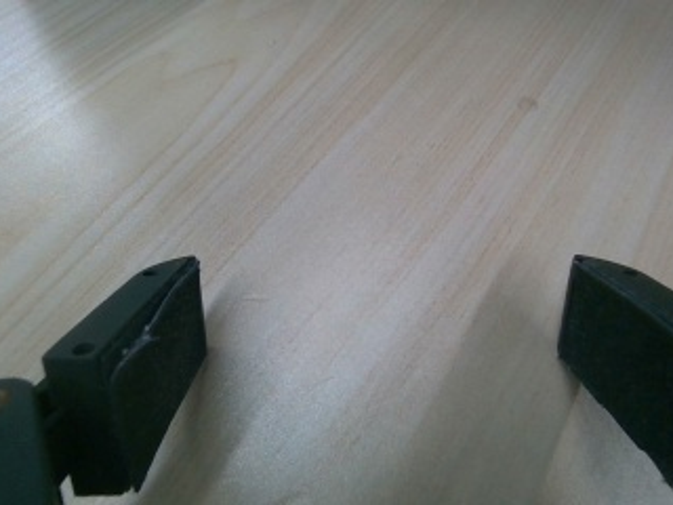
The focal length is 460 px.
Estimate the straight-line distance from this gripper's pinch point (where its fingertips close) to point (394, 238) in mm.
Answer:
14

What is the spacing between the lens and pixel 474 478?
9.4 centimetres

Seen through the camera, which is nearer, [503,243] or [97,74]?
[503,243]

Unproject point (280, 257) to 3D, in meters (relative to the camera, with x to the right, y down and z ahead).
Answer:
(-0.014, 0.001, 0.117)

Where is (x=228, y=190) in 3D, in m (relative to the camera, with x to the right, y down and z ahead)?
(-0.030, -0.017, 0.127)

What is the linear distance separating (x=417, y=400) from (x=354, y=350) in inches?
0.71

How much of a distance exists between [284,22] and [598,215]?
0.396 ft

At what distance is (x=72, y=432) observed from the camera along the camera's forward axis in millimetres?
62

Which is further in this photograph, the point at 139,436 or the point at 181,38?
the point at 181,38

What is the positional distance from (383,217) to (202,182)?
52 millimetres

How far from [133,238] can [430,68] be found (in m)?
0.11

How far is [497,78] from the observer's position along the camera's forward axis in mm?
148

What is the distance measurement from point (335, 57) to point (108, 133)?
7.6 cm

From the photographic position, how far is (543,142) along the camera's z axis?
136mm

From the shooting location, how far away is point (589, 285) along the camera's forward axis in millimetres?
82

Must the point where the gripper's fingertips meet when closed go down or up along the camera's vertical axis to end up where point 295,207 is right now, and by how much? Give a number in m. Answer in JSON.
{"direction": "up", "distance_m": 0.020}

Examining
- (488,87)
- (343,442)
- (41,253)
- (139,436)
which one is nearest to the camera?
(139,436)

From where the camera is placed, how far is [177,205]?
125 mm

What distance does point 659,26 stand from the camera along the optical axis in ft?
0.53

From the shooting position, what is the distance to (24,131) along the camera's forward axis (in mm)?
137

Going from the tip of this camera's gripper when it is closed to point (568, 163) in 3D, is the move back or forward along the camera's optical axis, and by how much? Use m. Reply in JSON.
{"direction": "forward", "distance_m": 0.018}

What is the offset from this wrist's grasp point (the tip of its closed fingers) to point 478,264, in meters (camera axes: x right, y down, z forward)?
(0.026, -0.005, 0.003)

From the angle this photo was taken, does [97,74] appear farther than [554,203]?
Yes

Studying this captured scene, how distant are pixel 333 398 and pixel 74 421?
53 millimetres

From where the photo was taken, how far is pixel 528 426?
99 millimetres

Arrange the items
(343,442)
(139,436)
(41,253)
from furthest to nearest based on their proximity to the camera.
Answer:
(41,253) → (343,442) → (139,436)

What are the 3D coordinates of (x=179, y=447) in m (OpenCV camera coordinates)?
(-0.033, 0.041, 0.096)
